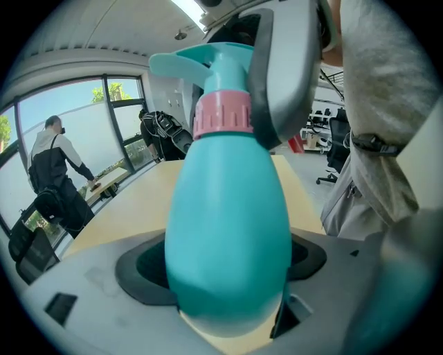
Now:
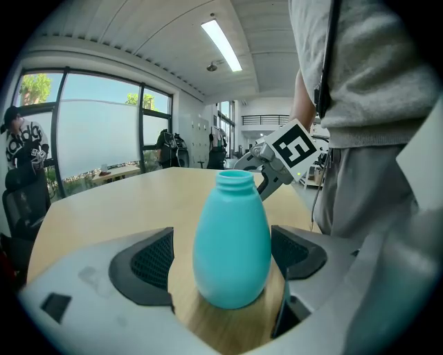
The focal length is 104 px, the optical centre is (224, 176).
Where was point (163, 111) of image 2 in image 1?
[134, 96]
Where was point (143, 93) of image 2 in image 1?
[108, 85]
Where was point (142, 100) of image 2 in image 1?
[109, 92]
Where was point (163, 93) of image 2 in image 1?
[129, 77]
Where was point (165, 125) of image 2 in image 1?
[140, 111]
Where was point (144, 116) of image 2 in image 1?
[115, 110]
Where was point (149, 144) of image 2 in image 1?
[129, 137]
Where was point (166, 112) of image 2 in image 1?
[138, 97]
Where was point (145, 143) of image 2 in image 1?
[124, 138]
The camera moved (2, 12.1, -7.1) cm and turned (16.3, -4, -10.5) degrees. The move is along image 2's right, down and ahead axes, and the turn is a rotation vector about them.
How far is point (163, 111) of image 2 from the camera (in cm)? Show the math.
In image 1: (134, 96)
Lens distortion: too large to triangulate
Depth by eye ≈ 233.6 cm
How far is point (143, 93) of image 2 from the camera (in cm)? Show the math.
In image 1: (108, 85)
Lens distortion: too large to triangulate
Depth by eye ≈ 169.8 cm
